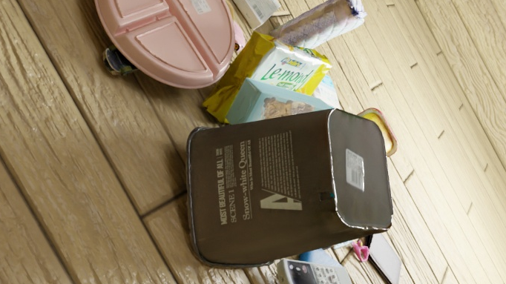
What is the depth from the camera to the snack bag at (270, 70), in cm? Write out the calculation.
Edge pixels: (280, 42), (223, 123)
Physical size across the view ≈ 16.7 cm
Size in the image = √((280 - 223)² + (123 - 42)²) = 99 px
Focal length ≈ 680 px
Distance from the camera = focal length · physical size / size in the image = 680 · 16.7 / 99 = 114.7 cm
